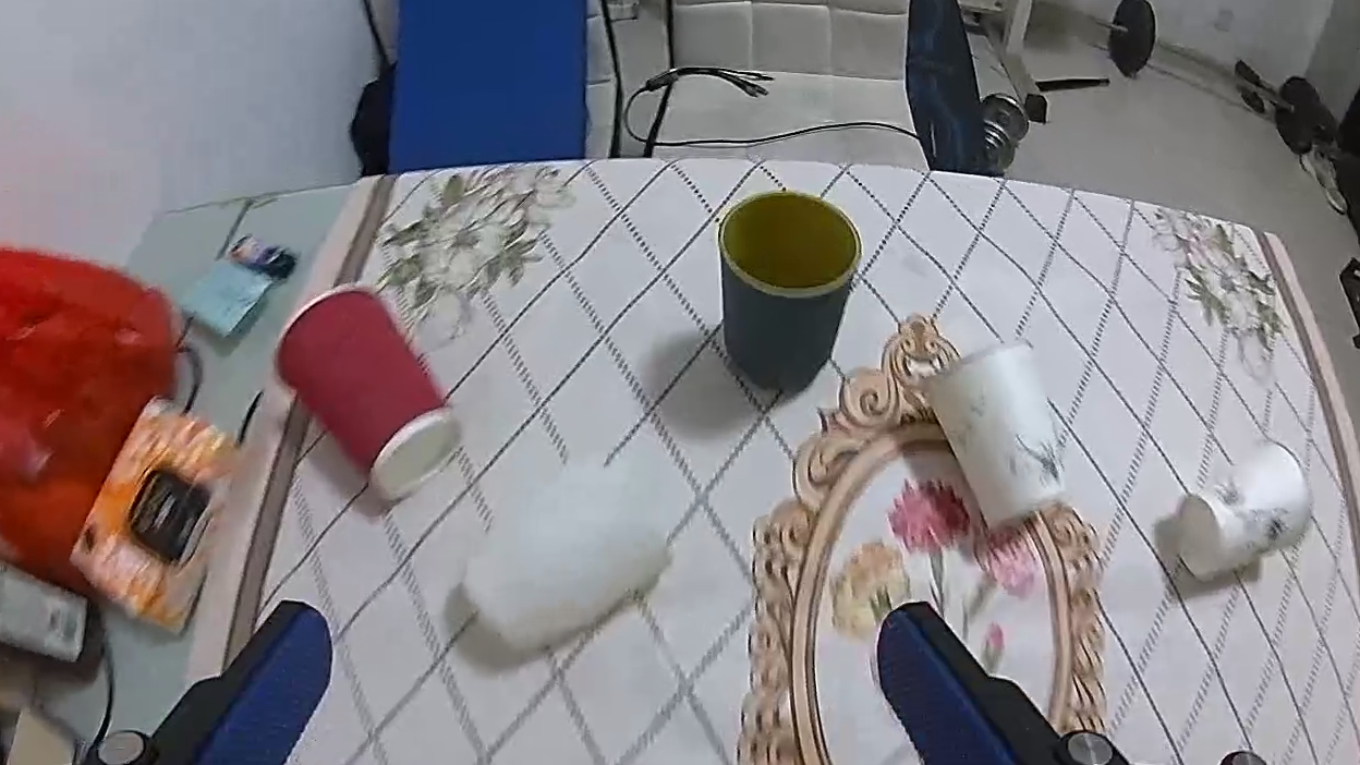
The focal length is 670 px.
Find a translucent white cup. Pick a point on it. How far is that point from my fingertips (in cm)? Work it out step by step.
Where the fingertips would meet: at (599, 584), depth ≈ 13.1 cm
Translucent white cup: at (569, 553), depth ≈ 31.3 cm
Forward = object depth − fingertip depth = 31.3 − 13.1 = 18.2 cm
Right of the fingertips ≈ -1.4 cm
Down from the fingertips ≈ 3.3 cm
Distance = √(forward² + right² + down²) = √(18.2² + (-1.4)² + 3.3²) = 18.5 cm
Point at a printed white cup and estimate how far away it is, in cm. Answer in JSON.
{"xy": [999, 433], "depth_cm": 31.0}
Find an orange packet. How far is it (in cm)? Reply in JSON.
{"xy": [160, 509], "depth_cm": 37.1}
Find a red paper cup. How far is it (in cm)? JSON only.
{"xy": [367, 378], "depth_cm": 37.1}
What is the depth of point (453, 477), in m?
0.411
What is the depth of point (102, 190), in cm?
54.3
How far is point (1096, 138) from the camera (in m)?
1.451
